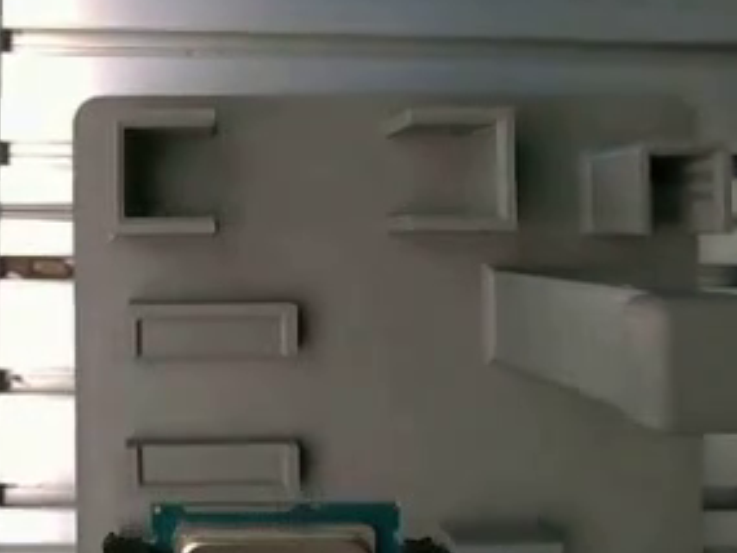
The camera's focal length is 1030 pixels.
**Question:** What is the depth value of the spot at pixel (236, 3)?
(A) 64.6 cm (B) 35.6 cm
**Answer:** B

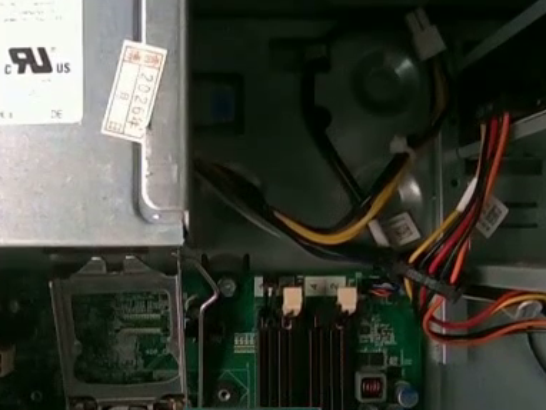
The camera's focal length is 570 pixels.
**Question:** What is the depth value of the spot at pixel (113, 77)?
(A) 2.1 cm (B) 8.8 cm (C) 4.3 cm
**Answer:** B

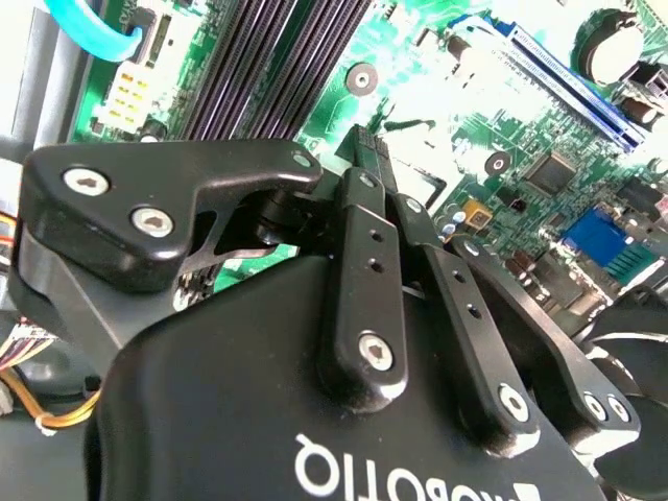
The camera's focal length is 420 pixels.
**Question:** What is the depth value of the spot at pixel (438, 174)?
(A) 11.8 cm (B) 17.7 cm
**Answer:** B

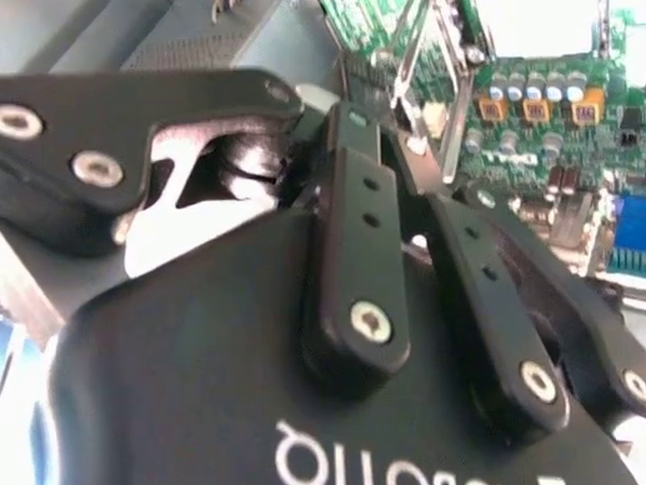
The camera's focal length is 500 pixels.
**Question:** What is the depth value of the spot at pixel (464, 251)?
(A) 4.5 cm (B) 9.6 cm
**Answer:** B

